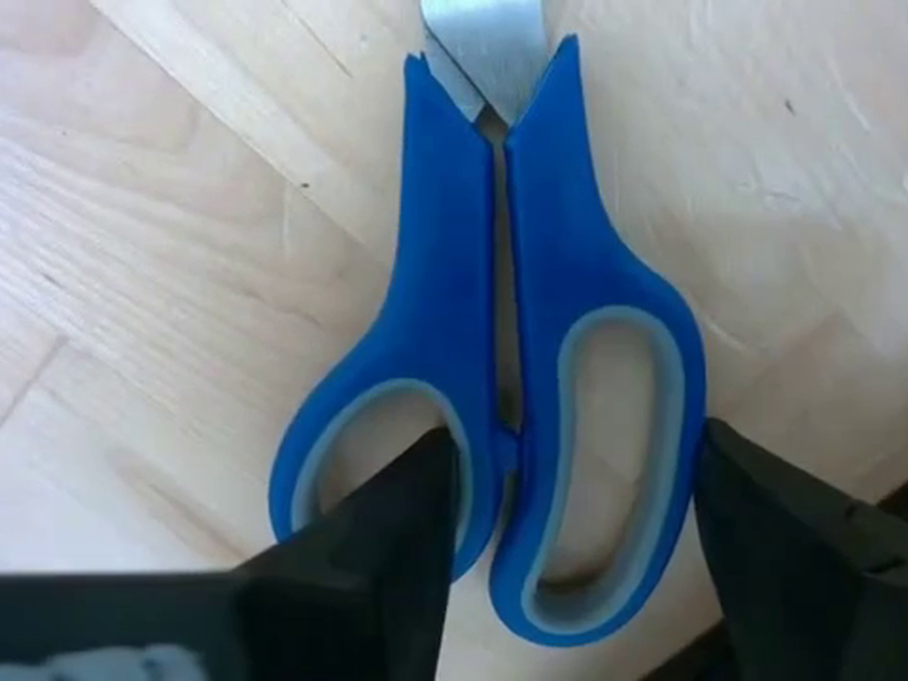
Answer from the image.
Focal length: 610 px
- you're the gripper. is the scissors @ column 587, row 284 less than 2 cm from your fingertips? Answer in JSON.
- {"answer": false}
